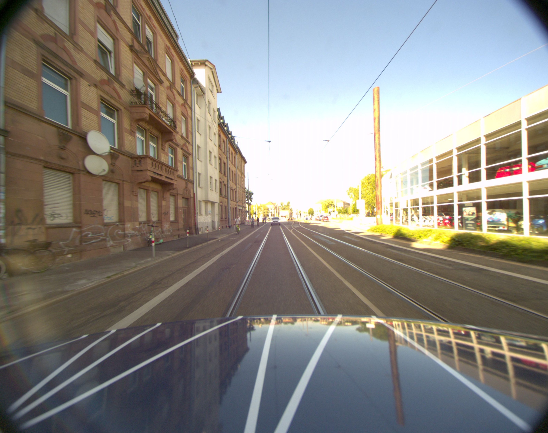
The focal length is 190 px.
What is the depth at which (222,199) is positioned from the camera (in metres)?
27.3

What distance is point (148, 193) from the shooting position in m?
11.5

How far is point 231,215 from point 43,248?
2670cm

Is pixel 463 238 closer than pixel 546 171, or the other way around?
pixel 463 238

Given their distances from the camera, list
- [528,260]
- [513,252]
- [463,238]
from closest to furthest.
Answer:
[528,260] → [513,252] → [463,238]

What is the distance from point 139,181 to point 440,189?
20738 millimetres

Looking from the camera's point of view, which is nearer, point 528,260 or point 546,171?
point 528,260

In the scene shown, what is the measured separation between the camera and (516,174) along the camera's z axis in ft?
35.5

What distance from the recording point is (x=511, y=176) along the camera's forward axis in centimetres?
1015

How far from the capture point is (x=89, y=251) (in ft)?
25.0

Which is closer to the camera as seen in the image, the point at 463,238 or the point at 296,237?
the point at 463,238

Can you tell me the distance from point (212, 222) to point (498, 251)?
23.0m

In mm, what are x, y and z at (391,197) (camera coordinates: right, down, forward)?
(16496, -2940, 27280)

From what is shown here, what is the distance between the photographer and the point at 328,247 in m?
9.66

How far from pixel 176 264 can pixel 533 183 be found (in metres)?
17.9

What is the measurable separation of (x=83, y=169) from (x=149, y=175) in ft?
9.74

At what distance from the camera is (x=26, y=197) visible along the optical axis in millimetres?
5840

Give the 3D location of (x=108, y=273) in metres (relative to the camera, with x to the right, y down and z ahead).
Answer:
(-5.32, 1.74, 6.16)

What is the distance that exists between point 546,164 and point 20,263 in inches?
826

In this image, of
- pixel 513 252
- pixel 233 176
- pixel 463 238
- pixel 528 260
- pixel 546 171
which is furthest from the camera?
pixel 233 176

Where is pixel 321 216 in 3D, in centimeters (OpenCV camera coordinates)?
(1544, -58, 6352)

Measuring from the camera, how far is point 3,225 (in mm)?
5318

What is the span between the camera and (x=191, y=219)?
17.2 meters
